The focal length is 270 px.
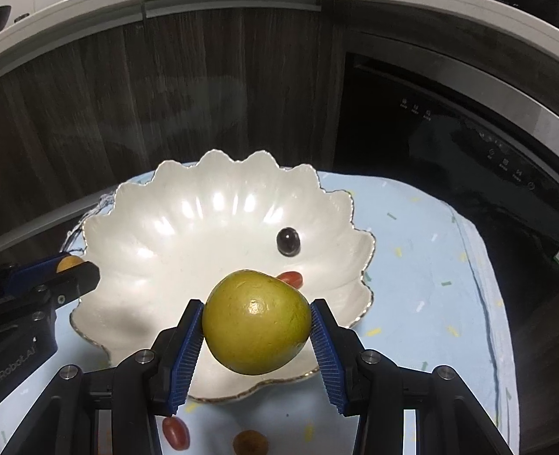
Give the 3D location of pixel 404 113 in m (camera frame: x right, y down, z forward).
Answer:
(0.238, -0.213, 0.433)

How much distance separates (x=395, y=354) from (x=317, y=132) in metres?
0.570

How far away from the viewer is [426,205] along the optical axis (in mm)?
359

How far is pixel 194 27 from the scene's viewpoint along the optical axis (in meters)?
0.355

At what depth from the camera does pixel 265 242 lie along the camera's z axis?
0.993 ft

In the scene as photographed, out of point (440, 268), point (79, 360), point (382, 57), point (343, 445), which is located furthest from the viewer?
point (382, 57)

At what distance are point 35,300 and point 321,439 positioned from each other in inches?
8.43

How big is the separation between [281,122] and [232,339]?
0.568 meters

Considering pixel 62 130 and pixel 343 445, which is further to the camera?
pixel 62 130

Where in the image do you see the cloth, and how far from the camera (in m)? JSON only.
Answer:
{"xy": [426, 281], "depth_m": 0.271}

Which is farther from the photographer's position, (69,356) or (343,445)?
(69,356)

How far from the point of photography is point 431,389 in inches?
2.30

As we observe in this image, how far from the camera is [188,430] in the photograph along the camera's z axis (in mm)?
159

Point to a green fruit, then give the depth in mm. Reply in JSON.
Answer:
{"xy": [256, 320], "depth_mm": 91}

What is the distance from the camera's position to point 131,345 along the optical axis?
0.182m

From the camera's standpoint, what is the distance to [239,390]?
141 millimetres

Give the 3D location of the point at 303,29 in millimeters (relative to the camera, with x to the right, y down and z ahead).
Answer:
(61, -412, 451)

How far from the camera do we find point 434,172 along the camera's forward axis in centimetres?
43.0

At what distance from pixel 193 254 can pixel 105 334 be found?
0.453 feet
